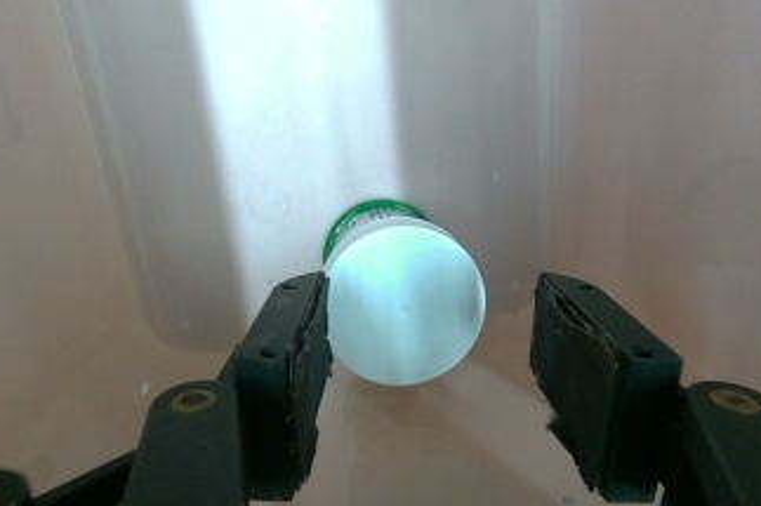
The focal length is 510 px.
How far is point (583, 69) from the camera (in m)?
0.162
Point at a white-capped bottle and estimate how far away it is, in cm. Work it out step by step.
Pixel: (408, 302)
Endpoints: (328, 296), (483, 286)
Size in pixels = √((483 − 328)² + (296 − 286)²) = 155 px
Real size ≈ 2.9 cm
Distance = focal length × real size ÷ size in pixels = 510 × 2.9 ÷ 155 = 9.5 cm
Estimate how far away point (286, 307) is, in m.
0.089
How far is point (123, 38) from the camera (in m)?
0.147
